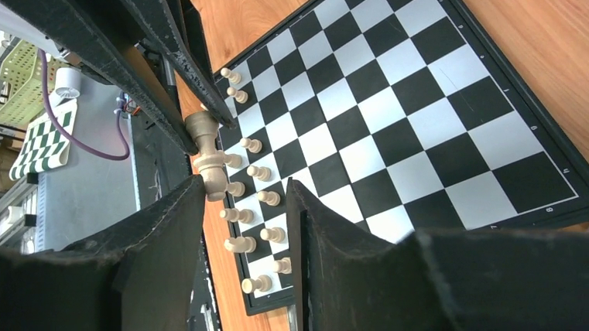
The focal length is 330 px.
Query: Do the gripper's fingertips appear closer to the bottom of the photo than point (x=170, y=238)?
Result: No.
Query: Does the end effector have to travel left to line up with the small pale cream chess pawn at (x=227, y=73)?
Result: yes
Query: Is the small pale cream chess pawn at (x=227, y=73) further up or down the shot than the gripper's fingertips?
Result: In the shot, the small pale cream chess pawn at (x=227, y=73) appears further up.
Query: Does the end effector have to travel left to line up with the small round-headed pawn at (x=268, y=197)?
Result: no
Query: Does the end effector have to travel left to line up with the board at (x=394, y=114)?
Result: no
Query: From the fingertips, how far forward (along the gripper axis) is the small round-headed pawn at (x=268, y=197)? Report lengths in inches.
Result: Still 3.9 in.
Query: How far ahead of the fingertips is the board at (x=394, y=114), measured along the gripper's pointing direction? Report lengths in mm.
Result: 138 mm along the approach axis.
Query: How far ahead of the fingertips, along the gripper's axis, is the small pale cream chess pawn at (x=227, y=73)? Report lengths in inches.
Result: 10.4 in forward.
